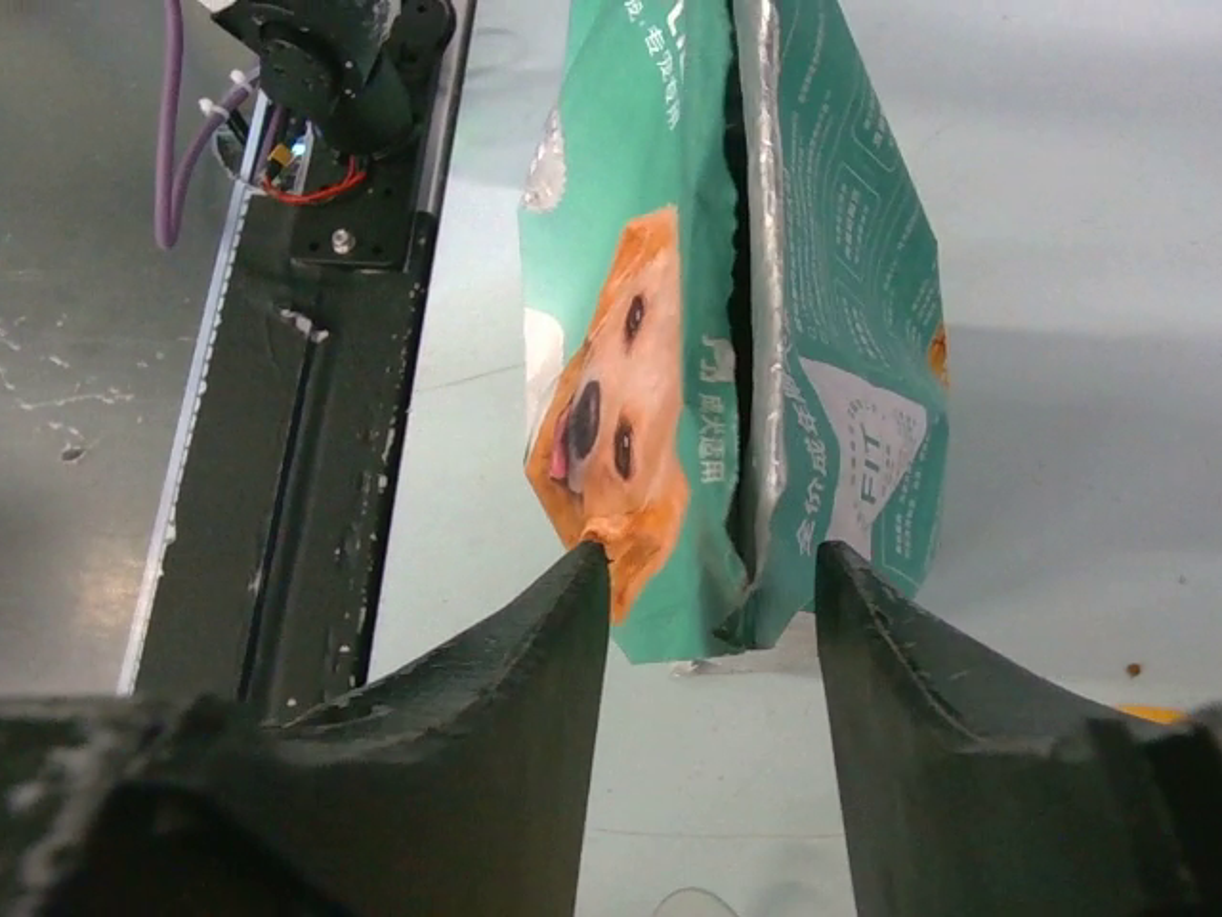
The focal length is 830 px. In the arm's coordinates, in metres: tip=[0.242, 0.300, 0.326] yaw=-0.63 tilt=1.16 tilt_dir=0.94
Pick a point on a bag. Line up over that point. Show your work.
Bag: at (674, 352)
Spot straight below the gripper: (710, 579)
Offset right in the picture ≈ -0.009 m
Offset up in the picture ≈ 0.051 m
Picture right, in the arm's axes = (cos(yaw), sin(yaw)) = (cos(-0.63), sin(-0.63)) = (0.808, -0.589)
Picture up, in the arm's axes = (-sin(yaw), cos(yaw)) = (0.589, 0.808)
Move = offset right * picture right + offset up * picture up = -0.009 * (0.808, -0.589) + 0.051 * (0.589, 0.808) = (0.023, 0.047) m
Target = tip + move = (0.242, 0.300) + (0.023, 0.047) = (0.265, 0.347) m
Length of the move = sqrt(0.023^2 + 0.047^2) = 0.052 m
Already lined up (within 0.02 m)? 0.052 >= 0.02, so no
